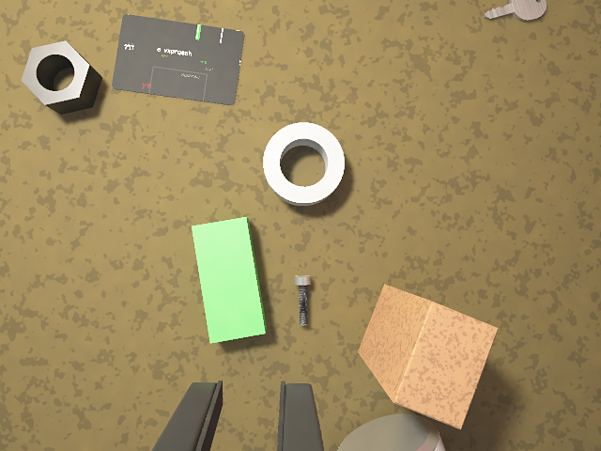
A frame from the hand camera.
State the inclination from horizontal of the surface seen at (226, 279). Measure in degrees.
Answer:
0
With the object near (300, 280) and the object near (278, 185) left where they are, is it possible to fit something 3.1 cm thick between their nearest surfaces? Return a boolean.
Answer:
true
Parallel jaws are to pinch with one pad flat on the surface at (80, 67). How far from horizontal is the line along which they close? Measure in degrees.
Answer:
90
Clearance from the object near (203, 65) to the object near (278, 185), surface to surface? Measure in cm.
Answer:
3.9
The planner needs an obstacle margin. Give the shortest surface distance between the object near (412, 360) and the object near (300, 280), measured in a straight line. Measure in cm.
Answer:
4.0
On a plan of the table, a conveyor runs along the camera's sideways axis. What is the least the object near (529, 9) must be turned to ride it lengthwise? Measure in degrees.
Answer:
17
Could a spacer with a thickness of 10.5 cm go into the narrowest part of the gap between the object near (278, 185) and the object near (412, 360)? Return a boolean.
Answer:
false
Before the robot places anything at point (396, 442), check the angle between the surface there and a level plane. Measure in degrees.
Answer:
90
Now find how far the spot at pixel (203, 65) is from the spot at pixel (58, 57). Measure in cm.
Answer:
9.3
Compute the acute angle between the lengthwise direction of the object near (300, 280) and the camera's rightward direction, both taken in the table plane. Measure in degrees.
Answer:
89
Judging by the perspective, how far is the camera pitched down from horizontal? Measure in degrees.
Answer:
86
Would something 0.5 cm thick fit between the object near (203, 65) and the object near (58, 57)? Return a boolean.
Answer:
true
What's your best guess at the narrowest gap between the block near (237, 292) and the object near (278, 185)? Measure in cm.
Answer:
2.5
